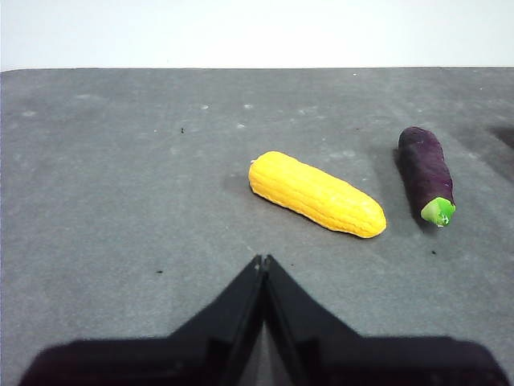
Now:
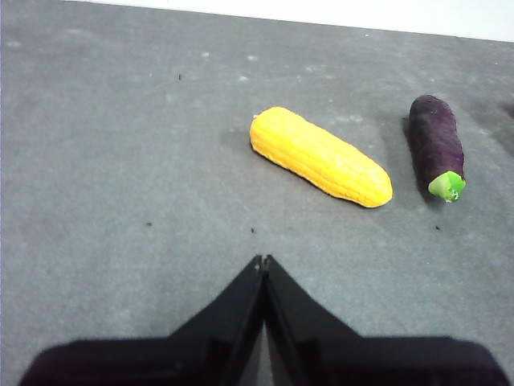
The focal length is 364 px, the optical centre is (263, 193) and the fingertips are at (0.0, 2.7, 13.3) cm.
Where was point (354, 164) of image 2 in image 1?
[347, 198]
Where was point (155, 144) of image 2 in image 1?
[162, 195]
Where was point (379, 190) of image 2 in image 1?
[373, 221]
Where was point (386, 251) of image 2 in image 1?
[385, 279]
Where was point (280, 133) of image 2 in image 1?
[277, 175]
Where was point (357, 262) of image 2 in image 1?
[358, 292]
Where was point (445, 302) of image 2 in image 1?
[445, 324]
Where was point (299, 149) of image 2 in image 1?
[295, 188]
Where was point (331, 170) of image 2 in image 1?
[326, 206]
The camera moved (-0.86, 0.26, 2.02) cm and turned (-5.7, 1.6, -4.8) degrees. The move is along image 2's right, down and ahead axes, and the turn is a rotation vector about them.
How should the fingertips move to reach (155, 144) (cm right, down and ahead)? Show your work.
Same point in image 1: (162, 195)
Lens distortion: small
With the camera's turn undone = (162, 195) rotated by (5.7, -1.6, 4.8) degrees = (152, 150)
Parallax in y = 150 - 144 = 6 px, too small to triangulate
Estimated depth: about 32.6 cm
Right of the camera = (x - centre x) * depth / focal length = (155 - 263) * 32.6 / 364 = -9.7 cm
Down from the camera = (y - centre y) * depth / focal length = (144 - 193) * 32.6 / 364 = -4.4 cm
Offset = (right, down, depth) - fingertips = (-9.7, -4.4, 32.6) - (0.0, 2.7, 13.3) = (-9.7, -7.1, 19.3) cm
Would closing now pinch that exact spot? no
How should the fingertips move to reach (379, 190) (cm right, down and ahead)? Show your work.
Same point in image 1: (373, 221)
Lens distortion: small
With the camera's turn undone = (373, 221) rotated by (5.7, -1.6, 4.8) degrees = (360, 193)
Parallax in x = 360 - 379 = -19 px
Pixels from centre = 360 - 263 = 97 px
Depth = (focal length * move right - pixels from centre * move ahead) / parallax = (364 * (-0.86) - 97 * 2.02) / (-19) = (-313.04 - 195.94) / (-19) = -508.98 / (-19) = 26.8 cm
Right of the camera = (x - centre x) * depth / focal length = (379 - 263) * 26.8 / 364 = 8.5 cm
Down from the camera = (y - centre y) * depth / focal length = (190 - 193) * 26.8 / 364 = -0.2 cm
Offset = (right, down, depth) - fingertips = (8.5, -0.2, 26.8) - (0.0, 2.7, 13.3) = (8.5, -2.9, 13.5) cm
Would closing now pinch that exact spot? no
